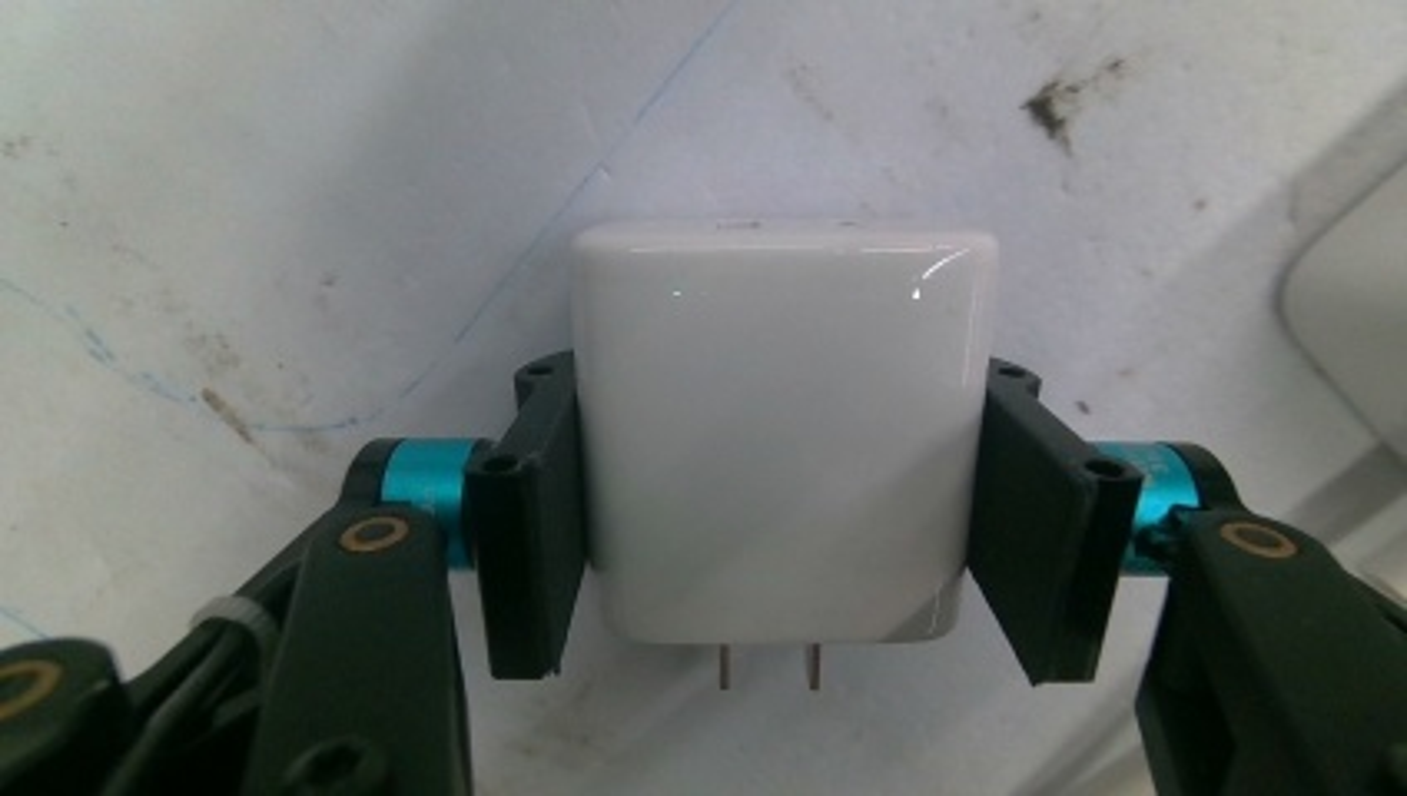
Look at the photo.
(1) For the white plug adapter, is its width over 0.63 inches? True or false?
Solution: true
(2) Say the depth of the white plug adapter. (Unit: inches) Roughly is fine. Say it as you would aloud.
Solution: three inches
